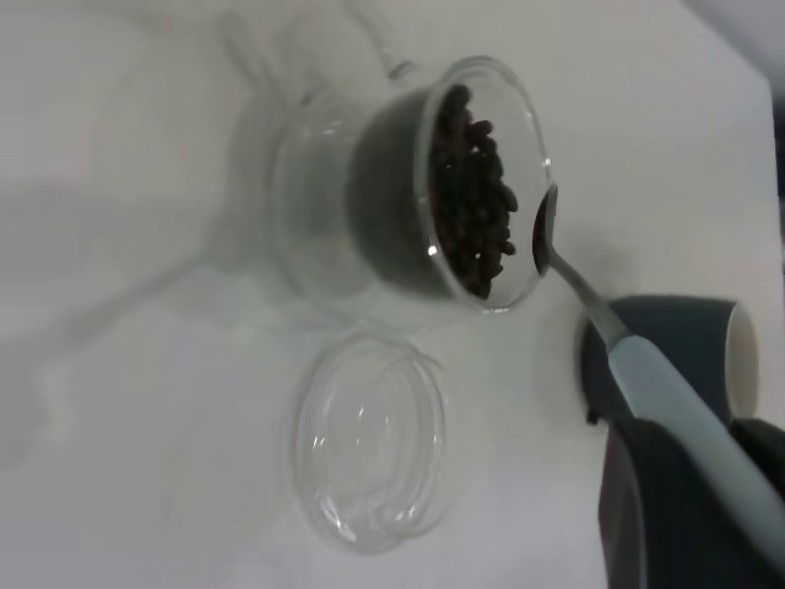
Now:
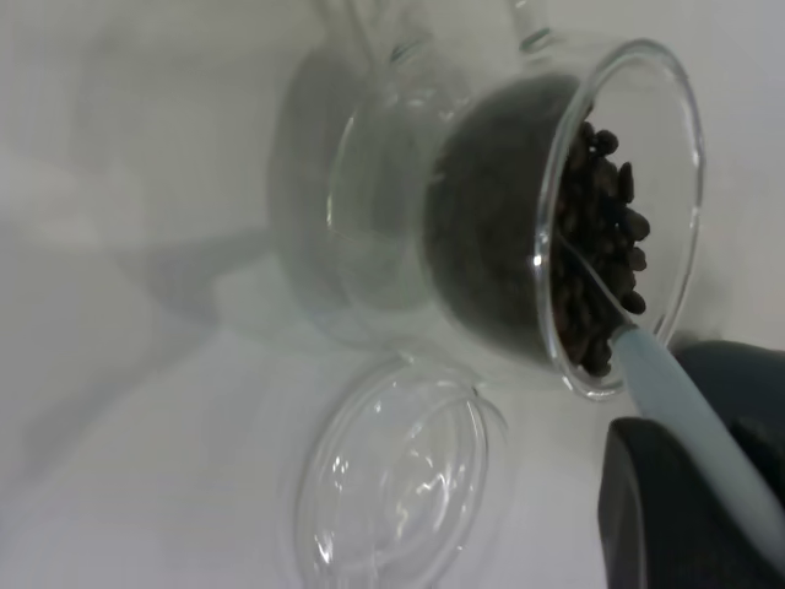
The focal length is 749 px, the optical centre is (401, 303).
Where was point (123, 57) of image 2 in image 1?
[110, 126]
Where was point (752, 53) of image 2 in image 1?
[603, 58]
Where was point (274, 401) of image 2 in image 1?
[261, 372]
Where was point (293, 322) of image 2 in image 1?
[265, 309]
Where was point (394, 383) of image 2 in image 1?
[353, 353]
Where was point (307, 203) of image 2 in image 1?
[259, 217]
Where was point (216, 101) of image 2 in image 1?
[180, 149]
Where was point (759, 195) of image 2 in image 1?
[638, 175]
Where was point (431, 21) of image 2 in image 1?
[328, 71]
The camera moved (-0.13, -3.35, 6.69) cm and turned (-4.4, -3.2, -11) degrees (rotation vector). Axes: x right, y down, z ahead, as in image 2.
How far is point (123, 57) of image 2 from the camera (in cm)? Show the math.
Match in image 1: (110, 126)
Lens distortion: small
Without the rotation = (110, 126) rotated by (4.4, 3.2, 11) degrees = (195, 19)
Disparity in x = 195 − 123 = 72 px
Pixels from centre = 195 − 401 = -206 px
Depth = (focal length × move right − pixels from centre × move ahead) ÷ disparity = (749 × (-0.13) − (-206) × 6.69) ÷ 72 = (-97.37 − (-1378.14)) ÷ 72 = 1280.77 ÷ 72 = 17.8 cm
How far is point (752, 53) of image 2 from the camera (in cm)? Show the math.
Match in image 1: (603, 58)
Lens distortion: small
Without the rotation = (603, 58) rotated by (4.4, 3.2, 11) degrees = (706, 37)
Disparity in x = 706 − 752 = -46 px
Pixels from centre = 706 − 401 = 305 px
Depth = (focal length × move right − pixels from centre × move ahead) ÷ disparity = (749 × (-0.13) − 305 × 6.69) ÷ (-46) = (-97.37 − 2040.45) ÷ (-46) = -2137.82 ÷ (-46) = 46.5 cm
